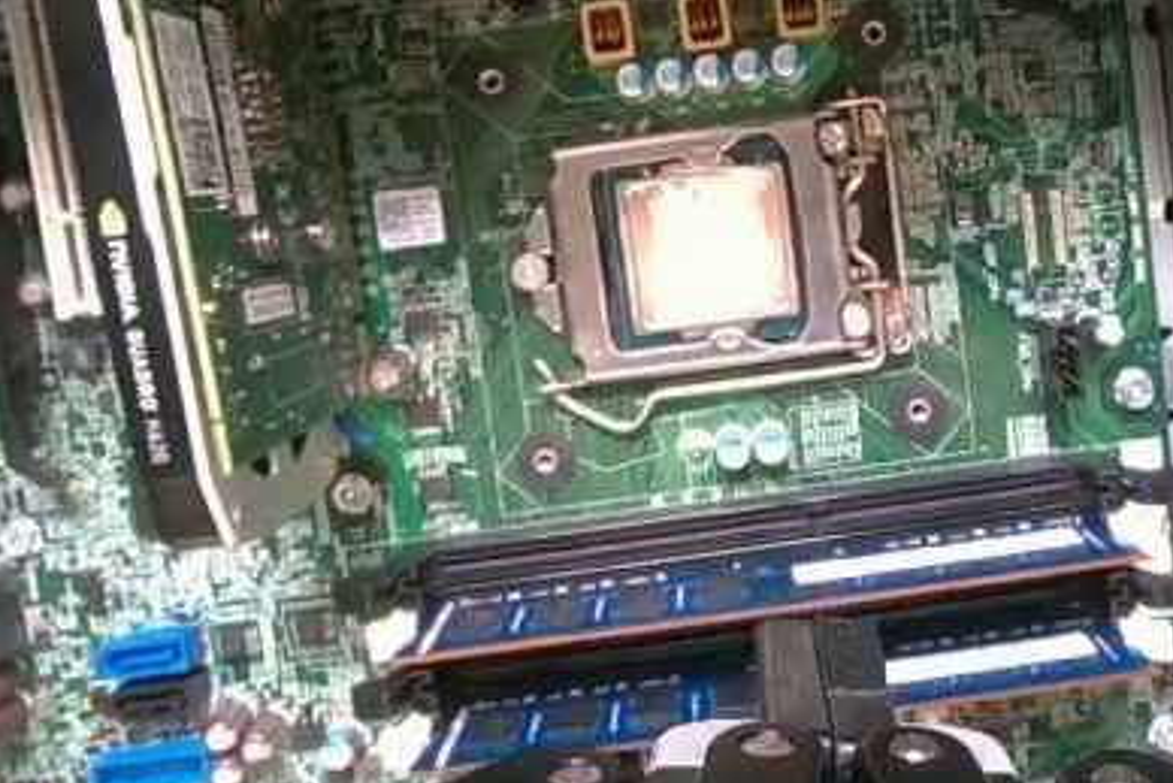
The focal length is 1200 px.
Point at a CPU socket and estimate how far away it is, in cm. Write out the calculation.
Position in the image: (727, 255)
Opposite edges: (534, 299), (898, 240)
Size in the image = √((898 − 534)² + (299 − 240)²) = 369 px
Physical size ≈ 7.2 cm
Depth = focal length × physical size / size in the image = 1200 × 7.2 / 369 = 23.4 cm
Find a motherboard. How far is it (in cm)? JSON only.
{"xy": [639, 149], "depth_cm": 23.0}
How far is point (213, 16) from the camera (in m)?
0.180
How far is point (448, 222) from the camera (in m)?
0.234
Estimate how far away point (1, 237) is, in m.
0.224
